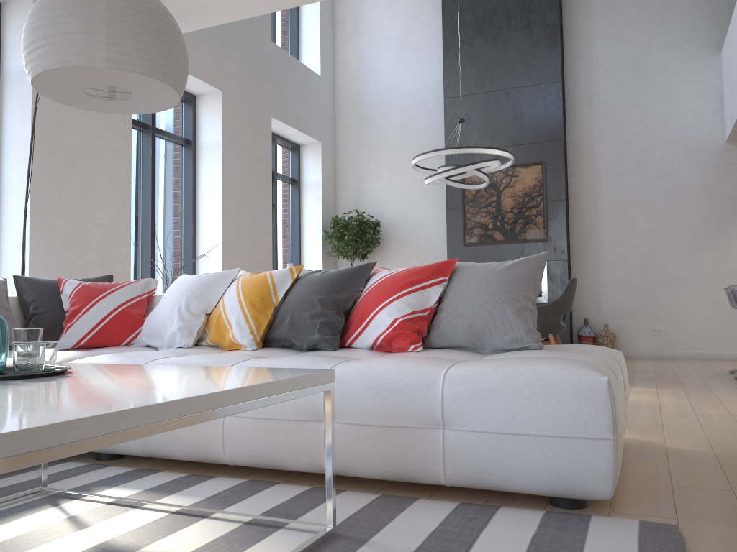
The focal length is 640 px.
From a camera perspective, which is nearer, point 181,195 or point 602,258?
point 181,195

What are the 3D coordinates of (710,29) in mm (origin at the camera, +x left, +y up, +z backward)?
(-4007, 2895, -7474)

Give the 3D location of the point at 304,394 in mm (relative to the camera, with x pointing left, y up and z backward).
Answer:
(158, -292, -1566)

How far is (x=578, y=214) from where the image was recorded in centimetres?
797

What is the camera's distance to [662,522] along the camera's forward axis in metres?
1.75

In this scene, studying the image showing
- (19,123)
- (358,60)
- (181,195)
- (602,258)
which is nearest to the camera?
(19,123)

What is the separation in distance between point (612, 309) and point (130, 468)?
21.6ft

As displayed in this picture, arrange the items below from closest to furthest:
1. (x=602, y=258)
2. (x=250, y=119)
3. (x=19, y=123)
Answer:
(x=19, y=123), (x=250, y=119), (x=602, y=258)

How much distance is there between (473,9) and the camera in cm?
830

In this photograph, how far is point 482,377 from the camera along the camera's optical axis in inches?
77.1

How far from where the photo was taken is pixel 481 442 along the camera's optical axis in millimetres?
1922

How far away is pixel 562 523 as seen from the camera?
174 cm

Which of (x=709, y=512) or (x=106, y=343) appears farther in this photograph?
(x=106, y=343)

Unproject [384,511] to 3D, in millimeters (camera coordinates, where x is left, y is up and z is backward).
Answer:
(-48, -693, -1876)

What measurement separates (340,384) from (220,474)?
25.5 inches

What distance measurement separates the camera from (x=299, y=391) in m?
1.54

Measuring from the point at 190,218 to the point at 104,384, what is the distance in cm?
568

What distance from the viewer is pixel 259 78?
754cm

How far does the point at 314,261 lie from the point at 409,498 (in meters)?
7.01

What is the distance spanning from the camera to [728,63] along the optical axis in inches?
269

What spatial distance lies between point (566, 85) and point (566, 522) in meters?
7.33

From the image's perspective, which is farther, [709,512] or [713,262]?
[713,262]

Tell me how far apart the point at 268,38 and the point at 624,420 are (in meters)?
6.78
